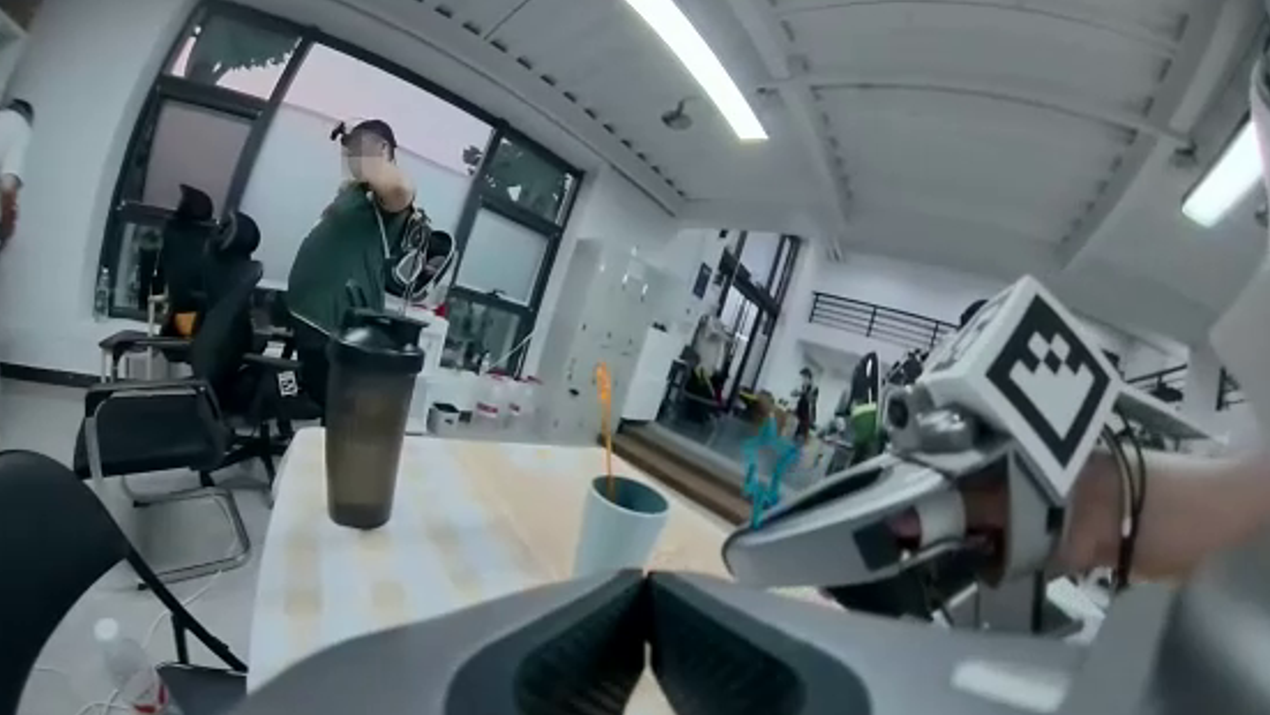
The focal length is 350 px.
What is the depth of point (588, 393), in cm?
315.0
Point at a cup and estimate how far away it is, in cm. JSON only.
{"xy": [621, 529], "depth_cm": 28.3}
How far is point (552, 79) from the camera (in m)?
2.142
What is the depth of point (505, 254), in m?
2.923
